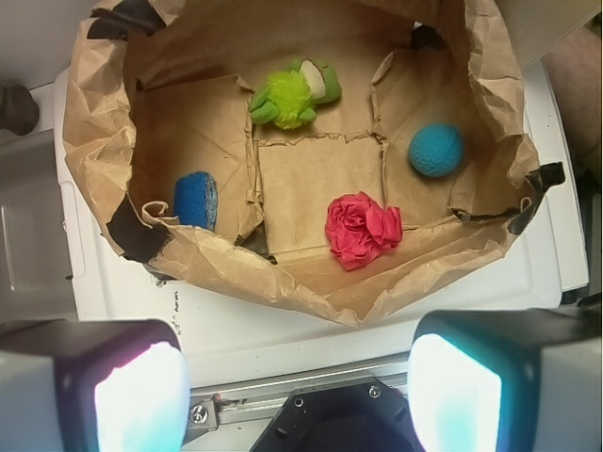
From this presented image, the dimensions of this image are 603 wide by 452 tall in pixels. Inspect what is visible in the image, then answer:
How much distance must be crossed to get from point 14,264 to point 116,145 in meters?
0.275

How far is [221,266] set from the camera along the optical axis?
13.7 centimetres

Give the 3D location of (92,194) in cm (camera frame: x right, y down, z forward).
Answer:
(-9.4, -1.7, 14.6)

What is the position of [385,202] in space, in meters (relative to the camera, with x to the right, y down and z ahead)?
(0.081, -0.023, 0.253)

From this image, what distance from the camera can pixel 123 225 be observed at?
13.9cm

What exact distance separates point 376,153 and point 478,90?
9.8 centimetres

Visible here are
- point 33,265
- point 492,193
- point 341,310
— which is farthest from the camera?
point 33,265

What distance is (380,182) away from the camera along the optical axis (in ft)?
0.848

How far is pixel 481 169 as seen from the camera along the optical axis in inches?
8.73

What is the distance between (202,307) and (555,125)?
35.2 centimetres

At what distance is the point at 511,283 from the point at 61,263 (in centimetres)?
43.1

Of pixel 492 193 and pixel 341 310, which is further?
pixel 492 193

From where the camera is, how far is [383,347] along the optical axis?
0.822 ft

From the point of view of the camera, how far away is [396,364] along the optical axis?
0.812 ft

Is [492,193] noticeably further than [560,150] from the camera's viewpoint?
No

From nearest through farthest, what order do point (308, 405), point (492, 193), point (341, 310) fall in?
point (341, 310)
point (492, 193)
point (308, 405)

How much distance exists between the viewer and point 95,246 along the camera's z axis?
258 mm

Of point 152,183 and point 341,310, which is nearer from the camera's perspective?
point 341,310

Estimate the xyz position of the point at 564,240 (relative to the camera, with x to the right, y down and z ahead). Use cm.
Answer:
(24.5, 0.9, 25.4)

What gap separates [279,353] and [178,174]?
16.9 centimetres

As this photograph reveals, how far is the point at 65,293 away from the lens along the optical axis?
31.2 cm

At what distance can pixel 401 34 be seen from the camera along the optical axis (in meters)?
0.250

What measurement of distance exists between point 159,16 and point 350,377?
0.279 metres
